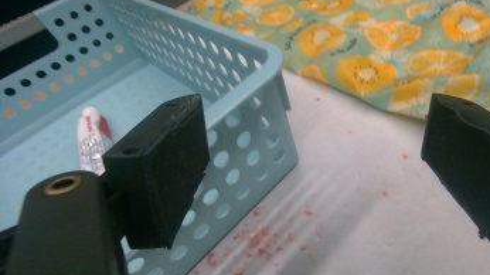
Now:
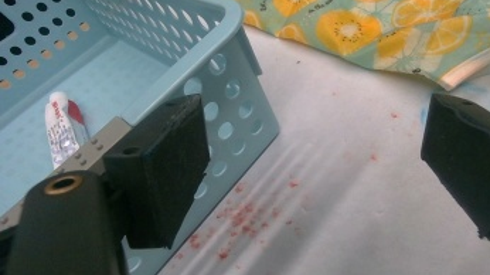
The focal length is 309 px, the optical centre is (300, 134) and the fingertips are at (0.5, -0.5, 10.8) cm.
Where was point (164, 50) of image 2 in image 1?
[195, 79]
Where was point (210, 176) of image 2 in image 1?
[233, 198]
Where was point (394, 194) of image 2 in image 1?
[403, 230]
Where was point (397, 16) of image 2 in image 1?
[411, 65]
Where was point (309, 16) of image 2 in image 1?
[330, 58]
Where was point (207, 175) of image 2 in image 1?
[231, 197]
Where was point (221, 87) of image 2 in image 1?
[255, 118]
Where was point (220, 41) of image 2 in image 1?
[262, 81]
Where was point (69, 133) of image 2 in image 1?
[99, 146]
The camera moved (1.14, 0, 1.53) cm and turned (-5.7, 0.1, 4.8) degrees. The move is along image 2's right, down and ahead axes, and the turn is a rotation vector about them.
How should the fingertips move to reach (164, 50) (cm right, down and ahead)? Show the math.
Match in image 1: (195, 79)
Lens distortion: small
With the camera's turn undone = (195, 79) rotated by (5.7, -0.1, -4.8) degrees = (186, 56)
Parallax in x = 186 - 164 = 22 px
Pixels from centre = 186 - 300 = -114 px
Depth = (focal length * move right - pixels from centre * move ahead) / parallax = (309 * 1.14 - (-114) * 1.53) / 22 = (352.26 - (-174.42)) / 22 = 526.68 / 22 = 23.9 cm
Right of the camera = (x - centre x) * depth / focal length = (164 - 300) * 23.9 / 309 = -10.5 cm
Down from the camera = (y - centre y) * depth / focal length = (50 - 134) * 23.9 / 309 = -6.5 cm
Offset = (right, down, depth) - fingertips = (-10.5, -6.5, 23.9) - (0.5, -0.5, 10.8) = (-11.0, -6.0, 13.1) cm
If I closed now, would that point be between the fingertips? no
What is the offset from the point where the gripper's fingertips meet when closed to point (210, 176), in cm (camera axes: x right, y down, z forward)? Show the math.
Match in image 1: (233, 198)
Lens distortion: small
With the camera's turn undone = (233, 198) rotated by (5.7, -0.1, -4.8) degrees = (238, 172)
Parallax in x = 238 - 210 = 28 px
Pixels from centre = 238 - 300 = -62 px
Depth = (focal length * move right - pixels from centre * move ahead) / parallax = (309 * 1.14 - (-62) * 1.53) / 28 = (352.26 - (-94.86)) / 28 = 447.12 / 28 = 16.0 cm
Right of the camera = (x - centre x) * depth / focal length = (210 - 300) * 16.0 / 309 = -4.7 cm
Down from the camera = (y - centre y) * depth / focal length = (176 - 134) * 16.0 / 309 = 2.2 cm
Offset = (right, down, depth) - fingertips = (-4.7, 2.2, 16.0) - (0.5, -0.5, 10.8) = (-5.2, 2.7, 5.2) cm
If I closed now, would that point be between the fingertips? no
